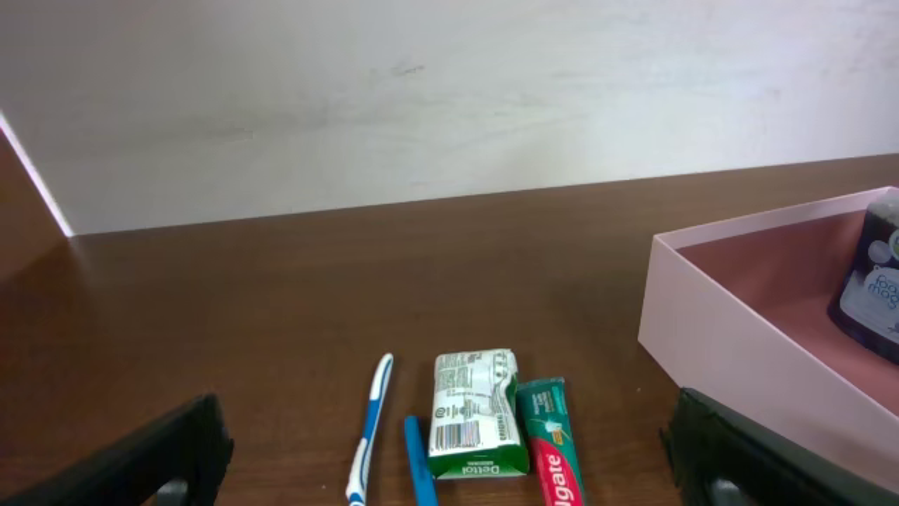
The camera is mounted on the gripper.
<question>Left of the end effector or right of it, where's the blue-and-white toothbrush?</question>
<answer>Left.</answer>
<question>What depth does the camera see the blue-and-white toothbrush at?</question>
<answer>Roughly 257 millimetres.</answer>
